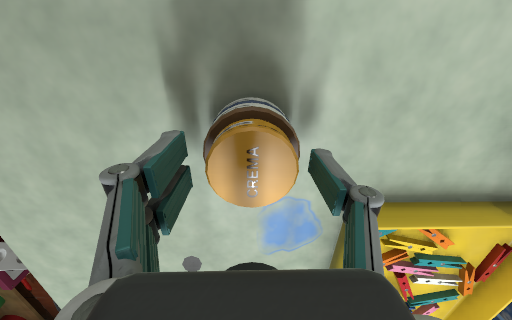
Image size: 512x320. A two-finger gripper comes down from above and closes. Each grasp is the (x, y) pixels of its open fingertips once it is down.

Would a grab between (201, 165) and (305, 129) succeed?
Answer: Yes

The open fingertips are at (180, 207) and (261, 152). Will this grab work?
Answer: No

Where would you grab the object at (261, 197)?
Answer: [[192, 148], [309, 144]]

